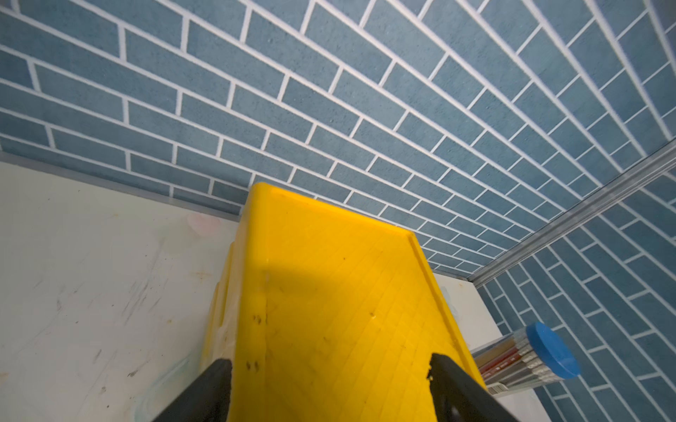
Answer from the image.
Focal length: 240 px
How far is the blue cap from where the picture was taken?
30.7 centimeters
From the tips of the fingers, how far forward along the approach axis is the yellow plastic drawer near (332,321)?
4.6 centimeters
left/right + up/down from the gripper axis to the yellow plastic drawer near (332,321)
0.1 centimeters to the right, 3.1 centimeters down
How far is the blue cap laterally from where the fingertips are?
29.3 centimeters to the right
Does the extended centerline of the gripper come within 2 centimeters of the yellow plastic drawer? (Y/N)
N
